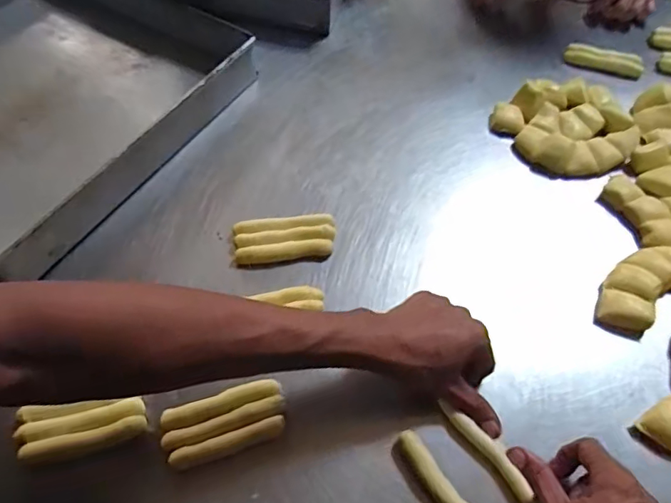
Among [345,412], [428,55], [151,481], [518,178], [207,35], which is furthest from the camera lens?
[428,55]

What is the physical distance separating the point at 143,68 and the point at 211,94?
6.66 inches

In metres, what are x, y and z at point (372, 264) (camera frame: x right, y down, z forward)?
(0.039, 0.014, 0.548)

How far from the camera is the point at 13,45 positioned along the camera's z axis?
30.47 inches

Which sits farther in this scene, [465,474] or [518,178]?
[518,178]

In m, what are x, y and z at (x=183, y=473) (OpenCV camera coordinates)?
(-0.126, 0.184, 0.428)

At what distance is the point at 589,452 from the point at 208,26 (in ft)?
2.145

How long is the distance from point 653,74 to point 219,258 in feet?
2.248

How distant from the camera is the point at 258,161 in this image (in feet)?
2.039

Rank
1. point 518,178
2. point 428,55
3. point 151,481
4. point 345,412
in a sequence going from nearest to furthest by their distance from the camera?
point 151,481 → point 345,412 → point 518,178 → point 428,55

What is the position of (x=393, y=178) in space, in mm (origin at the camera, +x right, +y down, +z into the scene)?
(70, -88, 619)

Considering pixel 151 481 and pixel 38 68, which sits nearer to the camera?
pixel 151 481

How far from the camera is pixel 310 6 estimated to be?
75.0 cm

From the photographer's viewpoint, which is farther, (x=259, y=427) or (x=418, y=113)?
(x=418, y=113)

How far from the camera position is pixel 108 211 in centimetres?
56.3

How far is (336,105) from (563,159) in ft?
0.961

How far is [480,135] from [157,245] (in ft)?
1.382

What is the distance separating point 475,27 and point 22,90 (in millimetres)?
668

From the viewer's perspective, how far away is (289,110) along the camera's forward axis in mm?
678

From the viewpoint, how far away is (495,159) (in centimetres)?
64.5

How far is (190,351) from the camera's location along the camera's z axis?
34.5cm

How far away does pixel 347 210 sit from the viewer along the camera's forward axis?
58.7 centimetres

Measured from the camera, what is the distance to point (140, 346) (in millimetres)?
332
